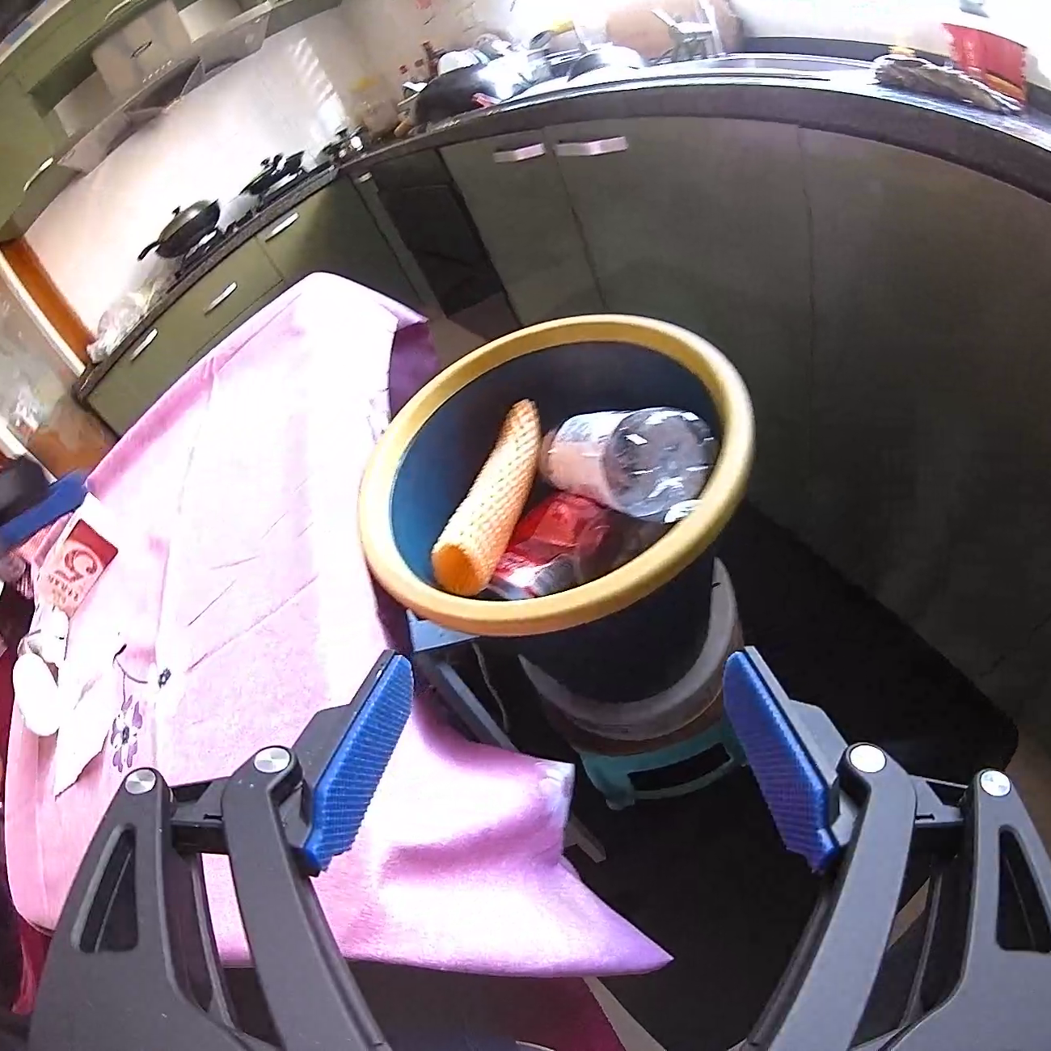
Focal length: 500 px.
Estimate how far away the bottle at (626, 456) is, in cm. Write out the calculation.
Actual size ≈ 5.6 cm
Edge pixels: (608, 505), (644, 409)
Apparent size = √((644 - 608)² + (505 - 409)²) = 103 px
Distance from the camera = focal length × actual size / apparent size = 500 × 5.6 / 103 = 27.2 cm
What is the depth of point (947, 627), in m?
0.56
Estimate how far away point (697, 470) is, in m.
0.26
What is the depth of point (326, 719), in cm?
8.8
